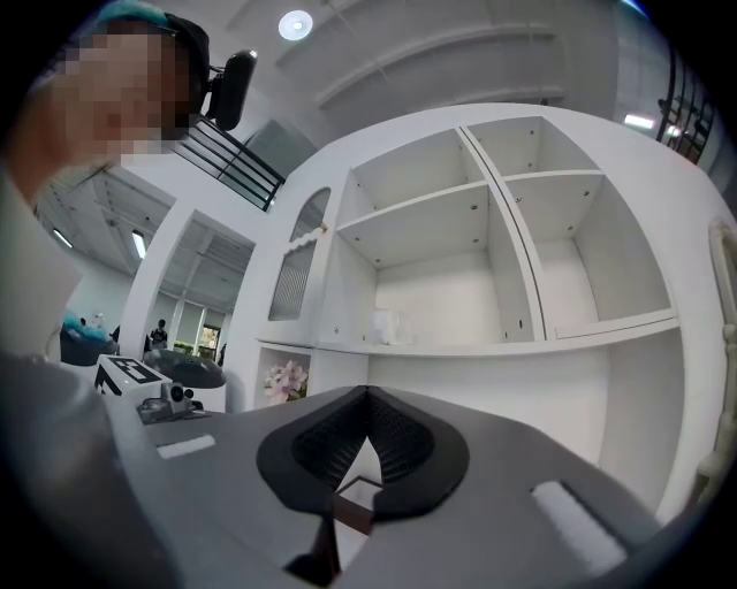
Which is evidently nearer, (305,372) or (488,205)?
(488,205)

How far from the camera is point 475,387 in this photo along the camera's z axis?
1.211ft

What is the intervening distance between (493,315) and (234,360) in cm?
171.1

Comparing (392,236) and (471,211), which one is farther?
(392,236)

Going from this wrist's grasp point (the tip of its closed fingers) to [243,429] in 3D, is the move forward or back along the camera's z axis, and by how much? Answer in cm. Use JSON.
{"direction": "back", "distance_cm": 6.1}

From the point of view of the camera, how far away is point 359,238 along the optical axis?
49.3cm

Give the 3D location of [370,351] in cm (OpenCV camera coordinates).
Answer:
(0.1, 9.7, 29.7)

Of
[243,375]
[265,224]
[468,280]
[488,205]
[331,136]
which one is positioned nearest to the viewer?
[488,205]

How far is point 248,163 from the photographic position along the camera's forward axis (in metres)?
1.759

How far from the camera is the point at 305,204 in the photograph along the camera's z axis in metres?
0.645

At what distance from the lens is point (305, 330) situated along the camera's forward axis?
376 mm

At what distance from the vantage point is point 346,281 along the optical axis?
48.4 centimetres

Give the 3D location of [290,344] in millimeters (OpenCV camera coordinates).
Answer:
(-197, 120, 404)

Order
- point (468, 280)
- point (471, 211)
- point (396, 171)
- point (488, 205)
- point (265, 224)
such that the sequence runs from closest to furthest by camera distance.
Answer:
point (488, 205) → point (471, 211) → point (468, 280) → point (396, 171) → point (265, 224)

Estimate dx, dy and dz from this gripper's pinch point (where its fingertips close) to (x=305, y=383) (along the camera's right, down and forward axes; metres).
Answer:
(-0.180, 0.202, 0.353)

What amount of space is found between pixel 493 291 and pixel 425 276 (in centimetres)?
21.0

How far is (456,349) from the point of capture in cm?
22.8

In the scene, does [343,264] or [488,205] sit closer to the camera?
[488,205]

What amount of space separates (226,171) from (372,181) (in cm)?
239.2

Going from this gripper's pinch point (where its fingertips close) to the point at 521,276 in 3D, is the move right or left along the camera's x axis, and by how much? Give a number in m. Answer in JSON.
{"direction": "right", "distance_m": 0.238}

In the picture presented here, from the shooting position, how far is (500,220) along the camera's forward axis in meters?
0.270

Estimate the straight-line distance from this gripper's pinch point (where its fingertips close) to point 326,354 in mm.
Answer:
306

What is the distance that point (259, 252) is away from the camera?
1.551 m

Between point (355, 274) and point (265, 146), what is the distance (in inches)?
147.08

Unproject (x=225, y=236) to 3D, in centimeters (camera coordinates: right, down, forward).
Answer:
(-164.3, -68.3, 158.5)

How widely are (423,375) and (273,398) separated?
41.3 centimetres

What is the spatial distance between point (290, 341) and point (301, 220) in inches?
18.17
